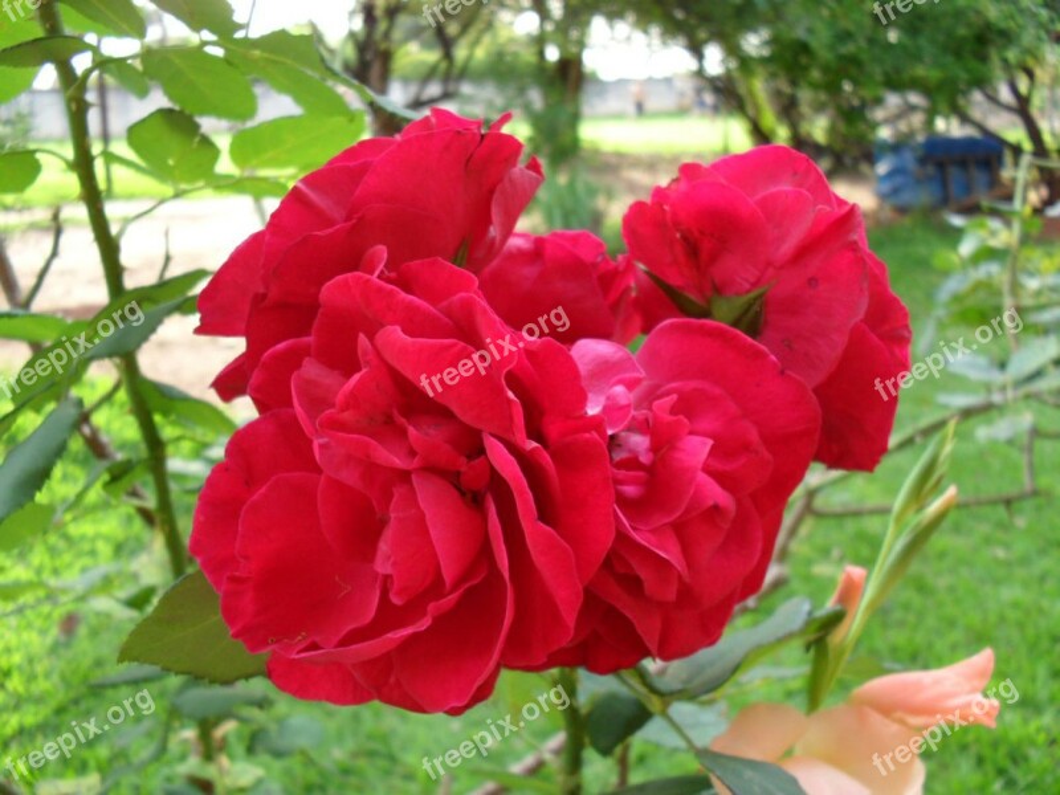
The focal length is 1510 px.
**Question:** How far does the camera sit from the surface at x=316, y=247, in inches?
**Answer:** Roughly 12.5 inches.

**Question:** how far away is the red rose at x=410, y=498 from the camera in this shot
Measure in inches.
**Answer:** Roughly 11.9 inches.

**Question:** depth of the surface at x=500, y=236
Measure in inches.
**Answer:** Roughly 13.3 inches.

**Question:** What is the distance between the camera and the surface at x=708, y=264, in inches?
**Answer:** Roughly 13.9 inches.

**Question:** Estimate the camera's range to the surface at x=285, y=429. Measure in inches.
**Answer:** Roughly 12.3 inches.

